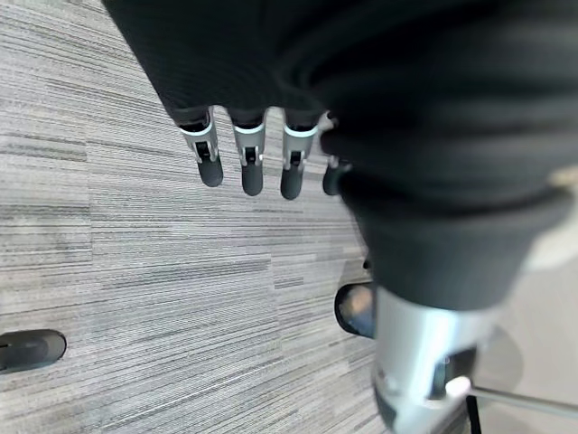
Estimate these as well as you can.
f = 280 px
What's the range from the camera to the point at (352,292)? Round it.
85cm

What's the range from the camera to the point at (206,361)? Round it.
58cm

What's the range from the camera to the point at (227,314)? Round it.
62cm

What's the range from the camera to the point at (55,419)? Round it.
43cm

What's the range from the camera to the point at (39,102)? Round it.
47cm

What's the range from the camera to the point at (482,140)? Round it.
4cm

